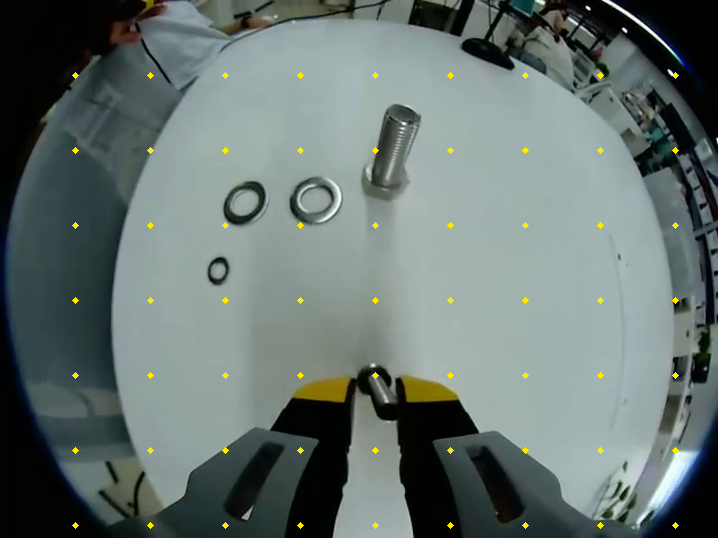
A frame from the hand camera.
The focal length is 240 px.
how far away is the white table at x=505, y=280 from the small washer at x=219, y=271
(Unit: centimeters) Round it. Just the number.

20

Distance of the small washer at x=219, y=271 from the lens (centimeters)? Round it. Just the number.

14

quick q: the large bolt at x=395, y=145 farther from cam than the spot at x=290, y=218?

no

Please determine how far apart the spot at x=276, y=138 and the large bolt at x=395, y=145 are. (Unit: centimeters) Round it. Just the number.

11

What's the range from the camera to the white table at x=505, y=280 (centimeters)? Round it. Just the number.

16

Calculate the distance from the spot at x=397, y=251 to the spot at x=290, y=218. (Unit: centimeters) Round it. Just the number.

7

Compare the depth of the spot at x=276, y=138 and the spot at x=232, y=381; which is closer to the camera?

spot at x=232, y=381

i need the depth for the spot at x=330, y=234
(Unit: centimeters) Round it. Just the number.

15

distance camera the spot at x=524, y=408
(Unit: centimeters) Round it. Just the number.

14

